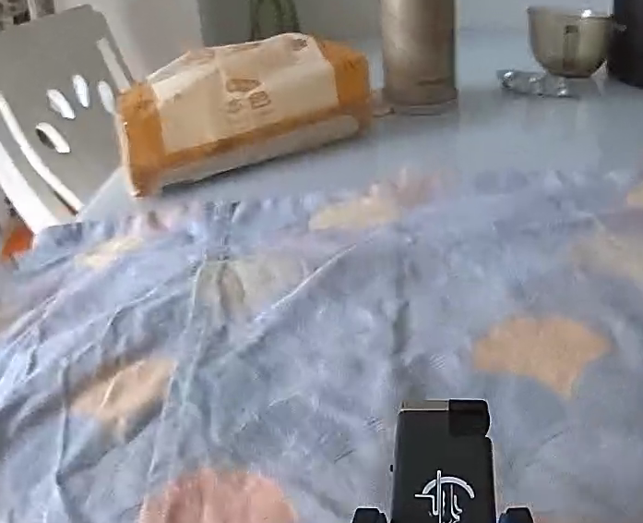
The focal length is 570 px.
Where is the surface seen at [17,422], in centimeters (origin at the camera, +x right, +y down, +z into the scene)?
(-13.8, 6.2, 21.9)

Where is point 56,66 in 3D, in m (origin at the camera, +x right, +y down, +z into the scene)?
(-0.338, -0.255, 0.632)

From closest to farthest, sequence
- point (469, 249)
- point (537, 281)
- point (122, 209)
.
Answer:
1. point (537, 281)
2. point (469, 249)
3. point (122, 209)

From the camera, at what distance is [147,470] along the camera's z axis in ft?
0.614

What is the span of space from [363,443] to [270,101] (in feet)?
0.980

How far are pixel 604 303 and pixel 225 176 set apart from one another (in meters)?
0.285

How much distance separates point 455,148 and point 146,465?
31.6 cm

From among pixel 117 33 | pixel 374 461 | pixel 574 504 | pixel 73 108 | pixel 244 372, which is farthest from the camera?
pixel 117 33

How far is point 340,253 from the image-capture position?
0.289 meters

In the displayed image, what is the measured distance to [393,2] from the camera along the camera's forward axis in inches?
18.33

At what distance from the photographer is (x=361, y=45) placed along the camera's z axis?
2.870 ft

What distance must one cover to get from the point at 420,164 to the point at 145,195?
0.200m

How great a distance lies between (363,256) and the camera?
0.936 ft

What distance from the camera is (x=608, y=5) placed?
90.9 cm

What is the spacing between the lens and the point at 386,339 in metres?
0.227

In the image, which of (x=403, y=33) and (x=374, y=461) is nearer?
(x=374, y=461)

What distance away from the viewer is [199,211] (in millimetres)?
360

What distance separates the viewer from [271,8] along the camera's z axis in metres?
0.907

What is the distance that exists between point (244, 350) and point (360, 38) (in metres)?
0.843

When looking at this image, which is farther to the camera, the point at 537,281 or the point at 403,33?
the point at 403,33

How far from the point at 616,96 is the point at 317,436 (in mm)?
527

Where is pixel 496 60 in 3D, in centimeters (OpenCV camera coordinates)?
(21.9, -27.8, 70.6)

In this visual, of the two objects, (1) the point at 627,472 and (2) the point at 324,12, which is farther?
(2) the point at 324,12
